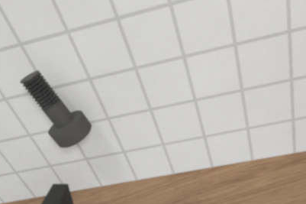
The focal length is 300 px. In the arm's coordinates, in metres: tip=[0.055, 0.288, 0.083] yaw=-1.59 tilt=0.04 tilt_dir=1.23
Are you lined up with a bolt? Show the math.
Bolt: pixel (57, 112)
Where the gripper would land: (191, 72)
Offset right in the picture: about -0.098 m
Offset up in the picture: about -0.025 m
Picture right, in the arm's axes = (cos(yaw), sin(yaw)) = (cos(-1.59), sin(-1.59)) = (-0.019, -1.000)
Picture up, in the arm's axes = (-sin(yaw), cos(yaw)) = (1.000, -0.019)
Move = offset right * picture right + offset up * picture up = -0.098 * (-0.019, -1.000) + (-0.025) * (1.000, -0.019) = (-0.023, 0.098) m
Goal = tip + move = (0.055, 0.288) + (-0.023, 0.098) = (0.032, 0.386) m
Length of the move = sqrt((-0.023)^2 + 0.098^2) = 0.101 m
Lined up (within 0.02 m)? 0.101 >= 0.02, so no
